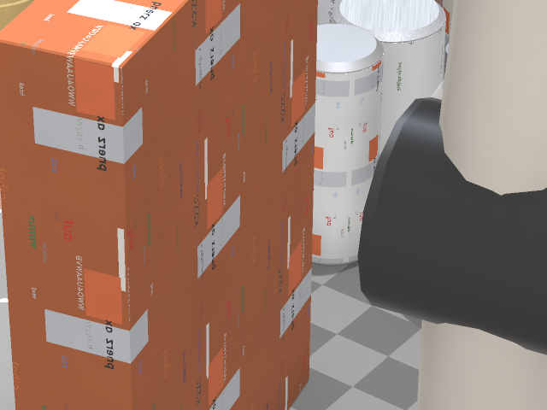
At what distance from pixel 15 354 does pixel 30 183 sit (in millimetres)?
91

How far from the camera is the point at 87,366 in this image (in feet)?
3.010

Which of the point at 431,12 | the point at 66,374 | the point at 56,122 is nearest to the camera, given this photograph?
the point at 56,122

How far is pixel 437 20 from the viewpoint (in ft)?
4.076

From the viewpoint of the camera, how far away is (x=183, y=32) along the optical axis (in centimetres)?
88.2

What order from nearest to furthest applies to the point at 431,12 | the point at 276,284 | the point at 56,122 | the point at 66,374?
the point at 56,122, the point at 66,374, the point at 276,284, the point at 431,12

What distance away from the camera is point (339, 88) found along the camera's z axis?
1.176 metres

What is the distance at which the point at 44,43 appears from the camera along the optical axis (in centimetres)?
84.6

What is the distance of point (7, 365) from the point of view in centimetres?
107.3

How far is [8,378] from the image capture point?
1.078 meters

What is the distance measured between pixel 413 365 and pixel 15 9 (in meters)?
0.353

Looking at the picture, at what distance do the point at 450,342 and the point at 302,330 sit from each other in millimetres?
202

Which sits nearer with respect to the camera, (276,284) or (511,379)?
(511,379)

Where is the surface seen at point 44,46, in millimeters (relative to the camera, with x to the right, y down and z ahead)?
(-89, -62, 843)

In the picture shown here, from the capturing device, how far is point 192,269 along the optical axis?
3.123 ft

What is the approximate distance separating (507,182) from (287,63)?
0.542 feet

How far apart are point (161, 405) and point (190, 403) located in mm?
37

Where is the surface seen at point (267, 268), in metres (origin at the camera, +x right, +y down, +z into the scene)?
(-0.003, 0.031, 1.048)

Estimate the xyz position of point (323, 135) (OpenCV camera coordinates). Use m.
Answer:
(0.028, -0.038, 1.193)

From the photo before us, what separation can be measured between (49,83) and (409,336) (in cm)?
39.5

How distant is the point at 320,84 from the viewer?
1177mm

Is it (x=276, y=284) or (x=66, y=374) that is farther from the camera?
(x=276, y=284)
